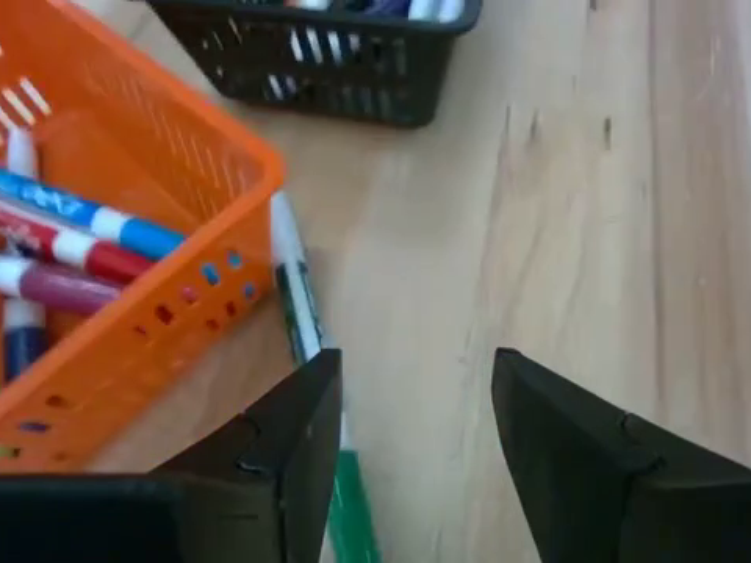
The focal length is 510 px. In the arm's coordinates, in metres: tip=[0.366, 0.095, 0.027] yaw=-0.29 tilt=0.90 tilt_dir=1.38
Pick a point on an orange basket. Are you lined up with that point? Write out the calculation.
Orange basket: pixel (146, 149)
Going straight down, the gripper lands at: (427, 424)
Error right in the image ≈ -0.089 m
Error up in the image ≈ 0.087 m
Image right, in the arm's axes = (cos(yaw), sin(yaw)) = (cos(-0.29), sin(-0.29)) = (0.958, -0.286)
Image up, in the arm's axes = (-sin(yaw), cos(yaw)) = (0.286, 0.958)
Move = error right × image right + error up × image up = -0.089 × (0.958, -0.286) + 0.087 × (0.286, 0.958) = (-0.060, 0.109) m
New position = tip + move = (0.366, 0.095) + (-0.060, 0.109) = (0.306, 0.204) m
Length of the move = √((-0.060)² + 0.109²) = 0.124 m
Lined up (within 0.02 m)? 0.124 ≥ 0.02, so no
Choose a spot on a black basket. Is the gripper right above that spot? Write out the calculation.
Black basket: pixel (334, 63)
Going straight down, the gripper lands at: (427, 424)
Error right in the image ≈ -0.023 m
Error up in the image ≈ 0.109 m
Image right, in the arm's axes = (cos(yaw), sin(yaw)) = (cos(-0.29), sin(-0.29)) = (0.958, -0.286)
Image up, in the arm's axes = (-sin(yaw), cos(yaw)) = (0.286, 0.958)
Move = error right × image right + error up × image up = -0.023 × (0.958, -0.286) + 0.109 × (0.286, 0.958) = (0.009, 0.111) m
New position = tip + move = (0.366, 0.095) + (0.009, 0.111) = (0.375, 0.206) m
Length of the move = √(0.009² + 0.111²) = 0.111 m
Lined up (within 0.02 m)? 0.111 ≥ 0.02, so no
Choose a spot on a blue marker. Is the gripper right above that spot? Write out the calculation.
Blue marker: pixel (136, 233)
Going straight down, the gripper lands at: (427, 424)
Error right in the image ≈ -0.082 m
Error up in the image ≈ 0.050 m
Image right, in the arm's axes = (cos(yaw), sin(yaw)) = (cos(-0.29), sin(-0.29)) = (0.958, -0.286)
Image up, in the arm's axes = (-sin(yaw), cos(yaw)) = (0.286, 0.958)
Move = error right × image right + error up × image up = -0.082 × (0.958, -0.286) + 0.050 × (0.286, 0.958) = (-0.064, 0.071) m
New position = tip + move = (0.366, 0.095) + (-0.064, 0.071) = (0.302, 0.166) m
Length of the move = √((-0.064)² + 0.071²) = 0.096 m
Lined up (within 0.02 m)? 0.096 ≥ 0.02, so no
